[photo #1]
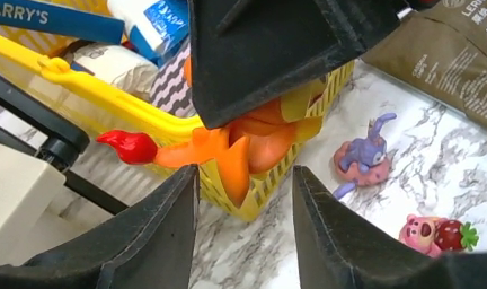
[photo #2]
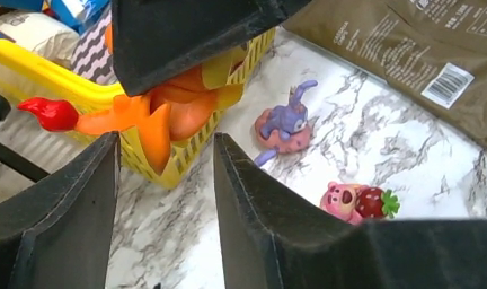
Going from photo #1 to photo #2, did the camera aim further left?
no

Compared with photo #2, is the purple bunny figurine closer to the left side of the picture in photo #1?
no

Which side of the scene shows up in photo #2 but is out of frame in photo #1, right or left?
right

